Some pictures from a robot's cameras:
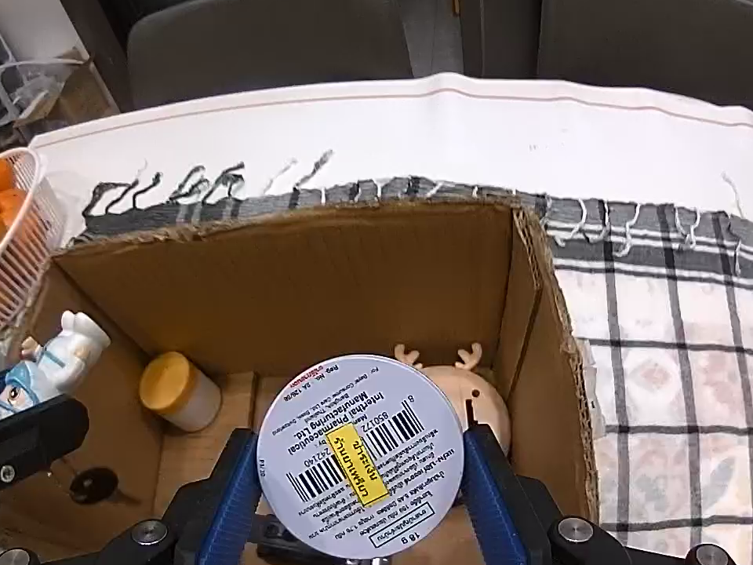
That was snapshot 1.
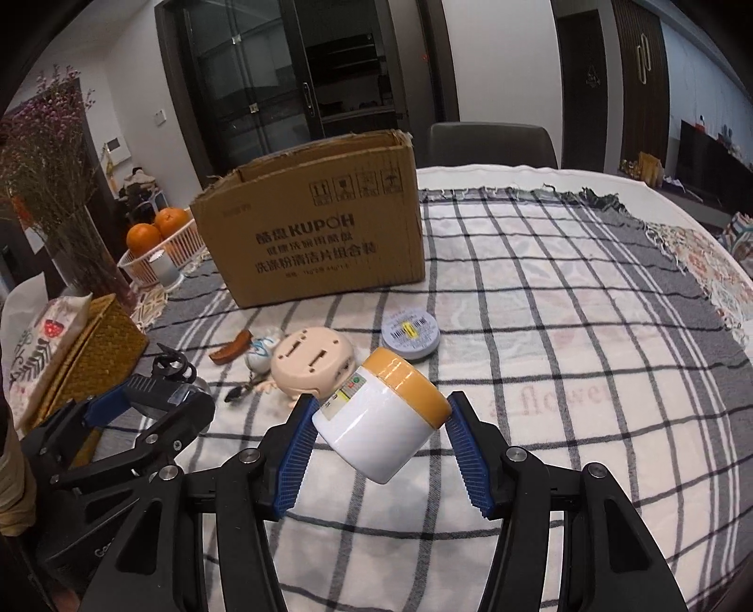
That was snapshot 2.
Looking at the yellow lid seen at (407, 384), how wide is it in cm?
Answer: 1.0 cm
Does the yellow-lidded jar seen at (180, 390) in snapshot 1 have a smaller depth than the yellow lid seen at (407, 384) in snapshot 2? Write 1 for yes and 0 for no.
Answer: 0
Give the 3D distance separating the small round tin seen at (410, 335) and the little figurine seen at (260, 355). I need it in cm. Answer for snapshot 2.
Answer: 13.7 cm
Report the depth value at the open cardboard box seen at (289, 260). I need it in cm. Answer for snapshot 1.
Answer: 21.1 cm
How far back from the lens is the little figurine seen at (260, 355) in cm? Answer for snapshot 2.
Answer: 24.8 cm
